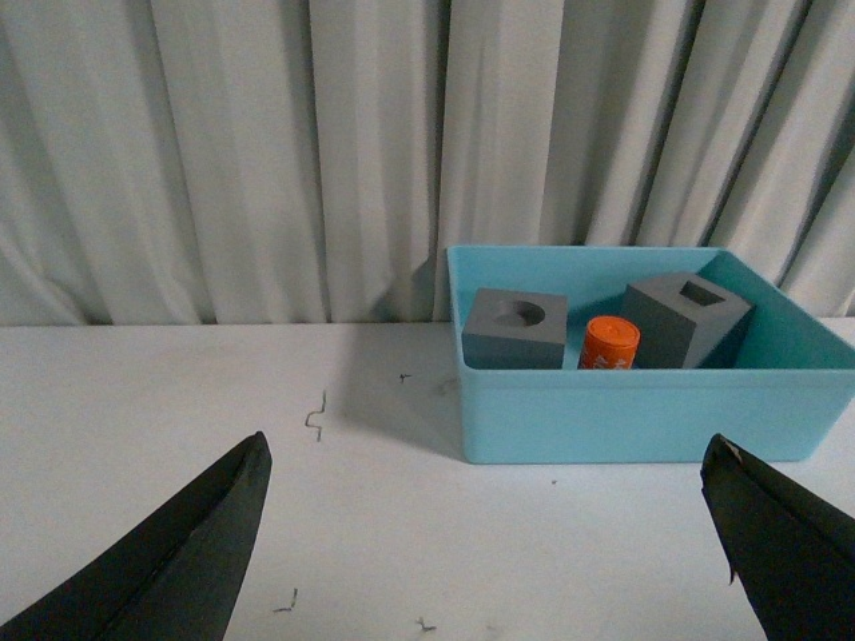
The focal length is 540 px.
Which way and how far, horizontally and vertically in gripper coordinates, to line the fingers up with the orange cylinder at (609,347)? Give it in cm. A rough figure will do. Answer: 15 cm to the right, then 17 cm down
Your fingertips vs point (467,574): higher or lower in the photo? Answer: higher
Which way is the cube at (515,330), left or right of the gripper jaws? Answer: right
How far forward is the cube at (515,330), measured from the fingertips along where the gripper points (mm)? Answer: 316 mm
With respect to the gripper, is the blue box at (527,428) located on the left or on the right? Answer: right
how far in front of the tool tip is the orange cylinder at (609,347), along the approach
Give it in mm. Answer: 310 mm
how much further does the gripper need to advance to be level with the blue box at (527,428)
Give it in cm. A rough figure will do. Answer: 24 cm
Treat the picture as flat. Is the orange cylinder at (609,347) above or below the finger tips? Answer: above
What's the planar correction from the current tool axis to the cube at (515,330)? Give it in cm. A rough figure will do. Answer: 7 cm to the right, then 16 cm down
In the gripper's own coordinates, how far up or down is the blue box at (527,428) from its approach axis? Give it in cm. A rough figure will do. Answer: 21 cm down
